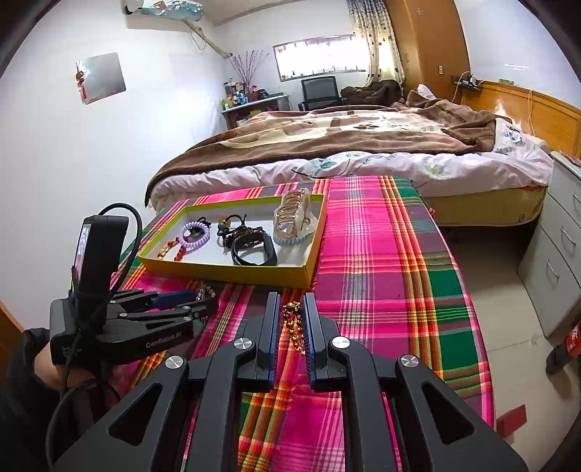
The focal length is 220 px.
Find the distance between point x=254, y=329 and the camera. Round it. Tell me briefly. Estimated at 9 centimetres.
How far is point x=151, y=328 from where the picture was taken? Round it. Answer in a sentence. It's roughly 14 centimetres from the lens.
Which one is more distant from the lens: point x=406, y=242 or point x=293, y=176? Answer in a sentence. It would be point x=293, y=176.
What's the as-the-crow-flies distance from point x=254, y=329 to point x=293, y=176? Round it. Tell me briefly. ~66 centimetres
